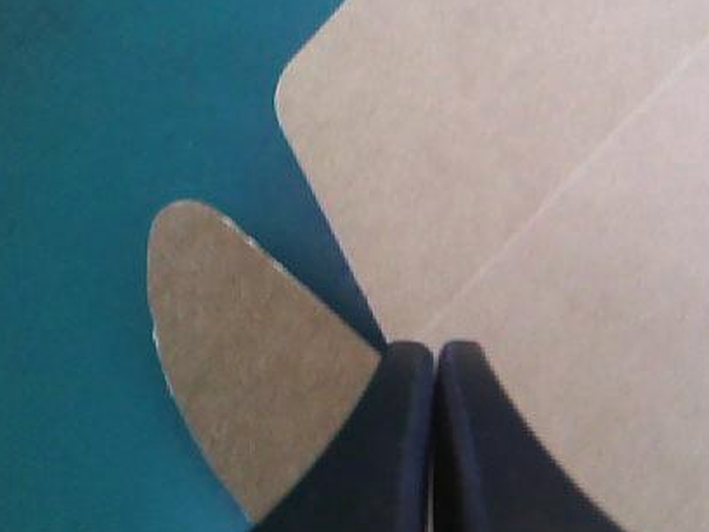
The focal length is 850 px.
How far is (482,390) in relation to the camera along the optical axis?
0.103 meters

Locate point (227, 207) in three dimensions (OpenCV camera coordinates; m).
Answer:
(-0.052, -0.025, 0.358)

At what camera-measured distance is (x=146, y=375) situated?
1.169 ft

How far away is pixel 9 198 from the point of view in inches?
14.84

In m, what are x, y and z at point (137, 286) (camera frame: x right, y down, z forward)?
(-0.088, 0.008, 0.362)

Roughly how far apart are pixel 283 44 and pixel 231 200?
7.1 cm

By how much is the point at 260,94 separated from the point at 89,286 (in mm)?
106

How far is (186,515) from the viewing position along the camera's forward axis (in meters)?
0.347

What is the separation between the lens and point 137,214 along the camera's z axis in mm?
365

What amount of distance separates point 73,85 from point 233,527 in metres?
0.196

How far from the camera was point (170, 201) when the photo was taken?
0.362m

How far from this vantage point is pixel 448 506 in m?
0.096

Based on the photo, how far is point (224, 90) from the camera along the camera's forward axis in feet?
1.198

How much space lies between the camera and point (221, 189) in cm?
35.9

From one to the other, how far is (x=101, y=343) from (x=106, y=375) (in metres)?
0.013

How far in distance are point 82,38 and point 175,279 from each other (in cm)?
12.1

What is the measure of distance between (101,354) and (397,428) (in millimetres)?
287

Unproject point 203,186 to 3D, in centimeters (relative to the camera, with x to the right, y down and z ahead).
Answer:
(-6.2, -3.3, 36.1)
